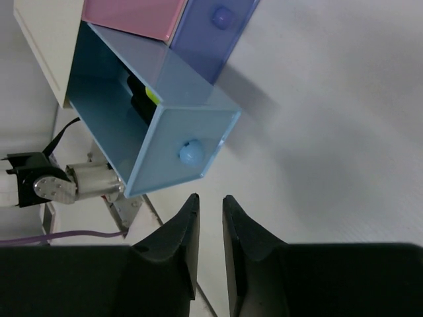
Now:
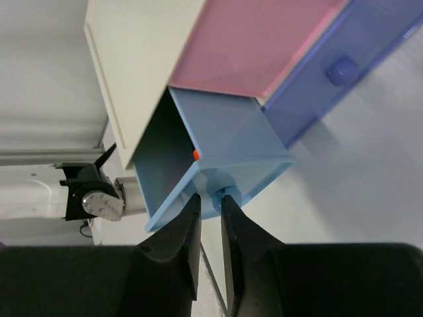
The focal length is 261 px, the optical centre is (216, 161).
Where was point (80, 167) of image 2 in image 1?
[28, 156]
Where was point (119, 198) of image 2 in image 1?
[71, 182]
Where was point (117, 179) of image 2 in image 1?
[67, 166]
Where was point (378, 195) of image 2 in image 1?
[270, 109]
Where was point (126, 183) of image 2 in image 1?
[77, 168]
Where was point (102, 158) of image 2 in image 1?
[50, 146]
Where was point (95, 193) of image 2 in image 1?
[46, 177]
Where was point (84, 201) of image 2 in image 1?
[35, 185]
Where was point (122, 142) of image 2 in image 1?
[56, 84]
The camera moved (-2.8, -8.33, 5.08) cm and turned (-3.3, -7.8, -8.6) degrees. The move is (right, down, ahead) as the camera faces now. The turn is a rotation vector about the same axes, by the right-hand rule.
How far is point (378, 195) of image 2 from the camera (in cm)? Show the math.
In image 1: (270, 109)
Lens distortion: small
Without the rotation = (270, 109) rotated by (3.3, 7.8, 8.6) degrees = (318, 103)
Shift in y = 103 − 195 = -92 px
Pixels from centre = 103 − 161 = -58 px
Depth = (focal length × move down − pixels from centre × move ahead) ÷ shift = (261 × (-8.33) − (-58) × 5.08) ÷ (-92) = (-2174.13 − (-294.64)) ÷ (-92) = -1879.49 ÷ (-92) = 20.4 cm
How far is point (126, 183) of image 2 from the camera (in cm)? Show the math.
In image 1: (77, 168)
Lens distortion: small
Without the rotation = (77, 168) rotated by (3.3, 7.8, 8.6) degrees = (121, 136)
Shift in y = 136 − 183 = -47 px
Pixels from centre = 136 − 161 = -25 px
Depth = (focal length × move down − pixels from centre × move ahead) ÷ shift = (261 × (-8.33) − (-25) × 5.08) ÷ (-47) = (-2174.13 − (-127)) ÷ (-47) = -2047.13 ÷ (-47) = 43.6 cm
